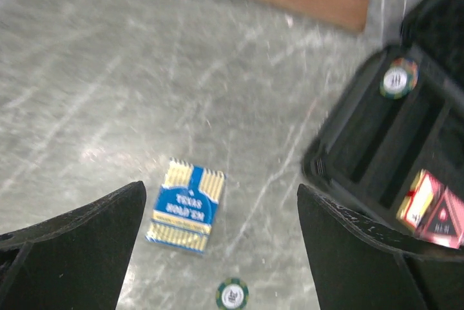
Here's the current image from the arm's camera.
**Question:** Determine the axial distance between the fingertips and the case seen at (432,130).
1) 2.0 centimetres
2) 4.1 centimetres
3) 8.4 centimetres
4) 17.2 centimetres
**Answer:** 4) 17.2 centimetres

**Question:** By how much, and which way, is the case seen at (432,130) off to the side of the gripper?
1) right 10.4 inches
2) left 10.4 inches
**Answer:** 1) right 10.4 inches

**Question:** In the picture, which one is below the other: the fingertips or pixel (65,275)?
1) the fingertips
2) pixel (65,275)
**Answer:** 2) pixel (65,275)

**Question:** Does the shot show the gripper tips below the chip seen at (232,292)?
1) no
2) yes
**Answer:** 1) no

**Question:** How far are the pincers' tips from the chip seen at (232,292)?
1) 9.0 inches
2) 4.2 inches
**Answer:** 1) 9.0 inches

